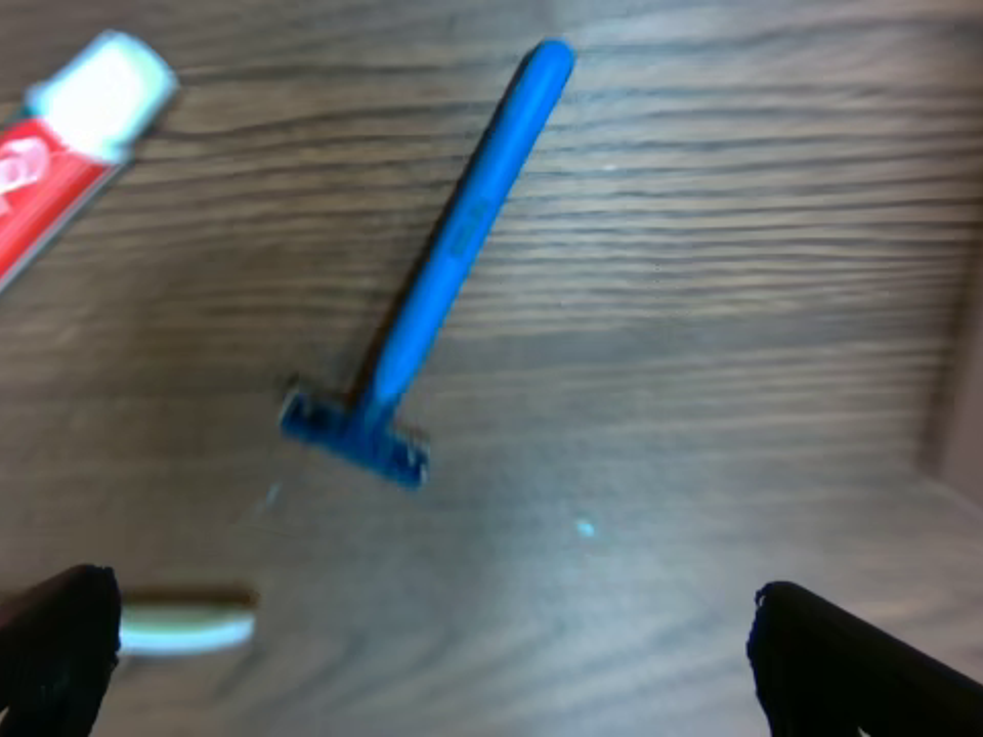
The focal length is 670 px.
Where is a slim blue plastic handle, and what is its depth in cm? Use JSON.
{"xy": [527, 105], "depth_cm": 15.0}
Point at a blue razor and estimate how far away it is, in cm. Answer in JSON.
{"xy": [355, 432], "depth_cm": 17.2}
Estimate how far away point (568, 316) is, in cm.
17.4
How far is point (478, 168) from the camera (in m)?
0.155
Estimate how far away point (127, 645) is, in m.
0.212
